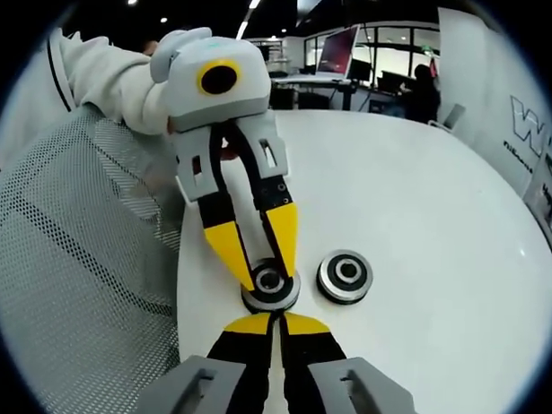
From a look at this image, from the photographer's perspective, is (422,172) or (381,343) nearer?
(381,343)

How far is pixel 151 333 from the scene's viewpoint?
10.8 centimetres

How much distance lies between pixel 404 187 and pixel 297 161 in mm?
170

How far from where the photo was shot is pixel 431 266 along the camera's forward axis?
14.1 centimetres

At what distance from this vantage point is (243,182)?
244 mm

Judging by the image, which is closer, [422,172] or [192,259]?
[192,259]

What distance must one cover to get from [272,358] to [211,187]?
124 mm

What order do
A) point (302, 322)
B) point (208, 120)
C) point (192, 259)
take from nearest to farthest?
point (302, 322) < point (208, 120) < point (192, 259)

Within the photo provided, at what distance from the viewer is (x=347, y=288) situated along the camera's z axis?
0.120 metres

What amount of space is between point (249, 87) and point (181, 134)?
0.059 m

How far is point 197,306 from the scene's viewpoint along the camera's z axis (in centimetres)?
12.4

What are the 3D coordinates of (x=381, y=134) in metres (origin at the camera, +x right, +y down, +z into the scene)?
(0.273, -0.192, 0.415)

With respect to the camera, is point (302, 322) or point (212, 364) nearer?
point (212, 364)

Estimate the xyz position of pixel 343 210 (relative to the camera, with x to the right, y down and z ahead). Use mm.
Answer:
(75, 3, 203)

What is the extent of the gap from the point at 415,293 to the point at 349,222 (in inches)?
3.95

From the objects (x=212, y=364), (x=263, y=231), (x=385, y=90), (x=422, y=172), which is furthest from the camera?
(x=385, y=90)

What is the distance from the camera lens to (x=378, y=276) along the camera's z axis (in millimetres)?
141

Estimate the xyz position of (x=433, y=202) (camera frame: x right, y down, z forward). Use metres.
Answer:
(0.238, -0.012, 0.216)

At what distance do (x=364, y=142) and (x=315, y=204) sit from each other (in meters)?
0.253

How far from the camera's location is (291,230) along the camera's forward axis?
0.126 m

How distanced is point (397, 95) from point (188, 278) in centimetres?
230.4

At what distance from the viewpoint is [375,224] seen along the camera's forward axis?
0.186m

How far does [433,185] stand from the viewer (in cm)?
25.0
